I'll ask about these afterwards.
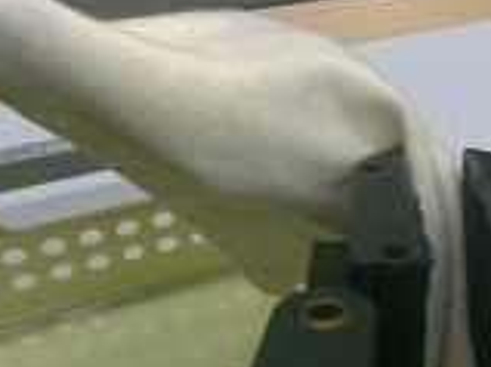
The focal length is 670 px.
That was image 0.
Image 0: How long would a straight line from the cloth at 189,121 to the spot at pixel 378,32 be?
approx 43.9 cm
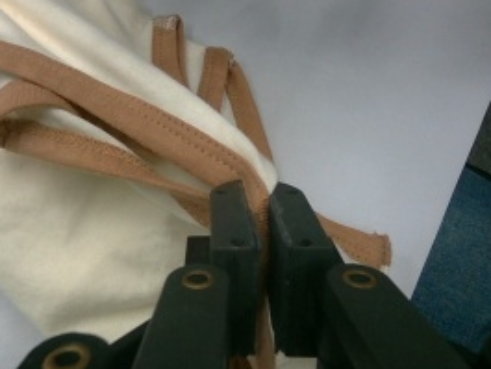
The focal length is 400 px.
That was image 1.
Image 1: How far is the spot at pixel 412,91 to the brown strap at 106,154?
Roughly 15.7 cm.
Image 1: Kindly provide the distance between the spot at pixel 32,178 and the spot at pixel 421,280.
Around 21.0 cm, point to point.
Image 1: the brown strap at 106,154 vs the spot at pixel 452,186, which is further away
The spot at pixel 452,186 is further away.
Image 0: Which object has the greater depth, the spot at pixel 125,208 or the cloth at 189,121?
The spot at pixel 125,208 is more distant.
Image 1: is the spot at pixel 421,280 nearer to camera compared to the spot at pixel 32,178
no
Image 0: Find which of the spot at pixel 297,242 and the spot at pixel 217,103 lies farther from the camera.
The spot at pixel 297,242 is the more distant one.
